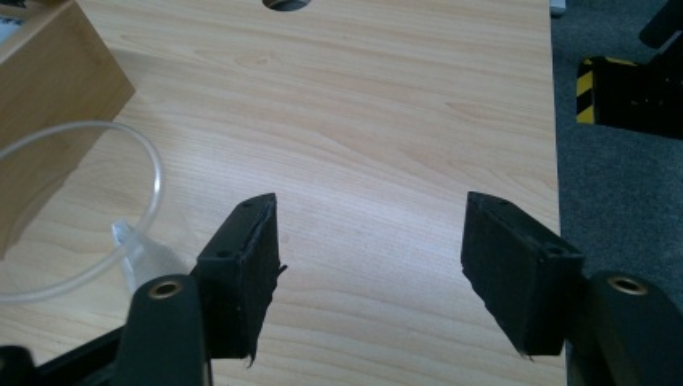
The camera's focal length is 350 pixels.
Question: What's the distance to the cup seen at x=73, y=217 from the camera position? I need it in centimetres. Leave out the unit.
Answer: 21.9

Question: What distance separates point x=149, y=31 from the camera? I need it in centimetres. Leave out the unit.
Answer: 31.9

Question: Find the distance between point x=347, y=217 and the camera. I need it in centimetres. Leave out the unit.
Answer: 21.9

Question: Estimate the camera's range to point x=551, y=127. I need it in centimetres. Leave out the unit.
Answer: 25.8

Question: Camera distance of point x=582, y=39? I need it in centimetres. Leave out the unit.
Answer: 136.5

